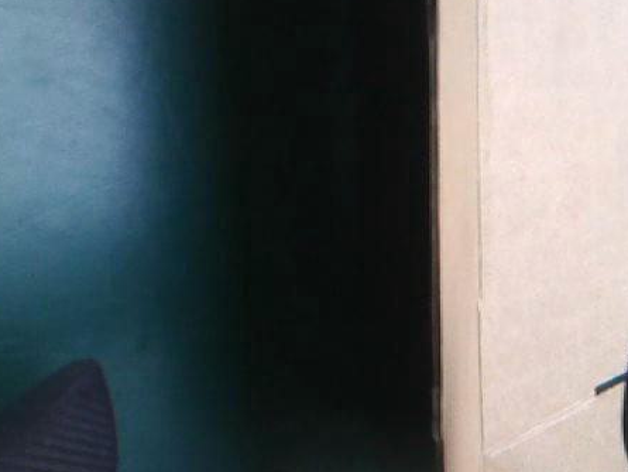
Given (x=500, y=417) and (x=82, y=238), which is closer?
(x=82, y=238)

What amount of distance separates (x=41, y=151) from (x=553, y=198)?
0.535 feet

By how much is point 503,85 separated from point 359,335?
9.1 centimetres

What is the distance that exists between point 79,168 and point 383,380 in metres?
0.102

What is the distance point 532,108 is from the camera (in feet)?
0.733

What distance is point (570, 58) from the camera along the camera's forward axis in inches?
9.14

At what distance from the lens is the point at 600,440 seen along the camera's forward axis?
0.262 metres

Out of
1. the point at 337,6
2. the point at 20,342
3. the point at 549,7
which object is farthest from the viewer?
the point at 549,7

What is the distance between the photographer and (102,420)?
11.8 centimetres

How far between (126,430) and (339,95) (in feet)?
0.315

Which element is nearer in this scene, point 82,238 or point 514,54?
point 82,238

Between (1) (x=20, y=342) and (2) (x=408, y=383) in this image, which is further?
(2) (x=408, y=383)

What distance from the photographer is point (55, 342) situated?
150mm

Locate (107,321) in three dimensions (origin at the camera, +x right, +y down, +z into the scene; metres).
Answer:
(-0.045, 0.018, 0.156)

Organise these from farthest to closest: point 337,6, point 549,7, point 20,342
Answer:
1. point 549,7
2. point 337,6
3. point 20,342

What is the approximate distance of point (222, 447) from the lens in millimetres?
174

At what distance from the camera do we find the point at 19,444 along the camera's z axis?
94 mm

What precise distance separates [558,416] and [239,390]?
0.130 metres

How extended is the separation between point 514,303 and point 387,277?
56mm

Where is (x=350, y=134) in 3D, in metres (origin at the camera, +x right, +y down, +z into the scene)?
(0.010, -0.027, 0.186)

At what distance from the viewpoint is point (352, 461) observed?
0.198 m

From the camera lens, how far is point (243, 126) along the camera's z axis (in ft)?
0.551

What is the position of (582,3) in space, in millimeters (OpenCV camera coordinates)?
(91, -79, 232)
